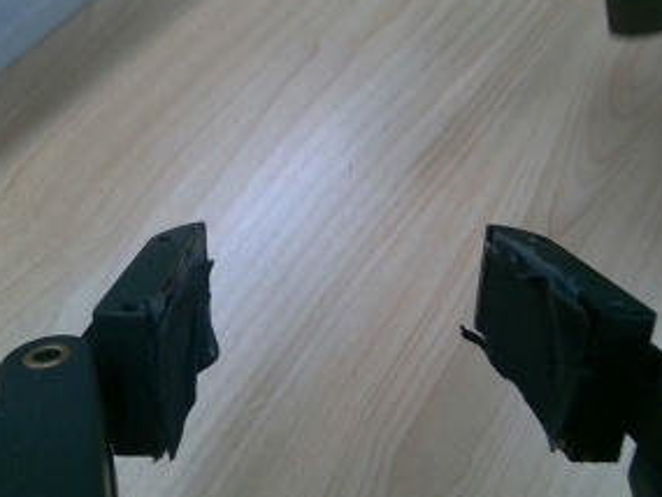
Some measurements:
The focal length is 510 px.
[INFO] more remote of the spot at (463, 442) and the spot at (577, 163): the spot at (577, 163)
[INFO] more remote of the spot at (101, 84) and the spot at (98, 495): the spot at (101, 84)
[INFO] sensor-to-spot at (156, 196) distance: 188 mm
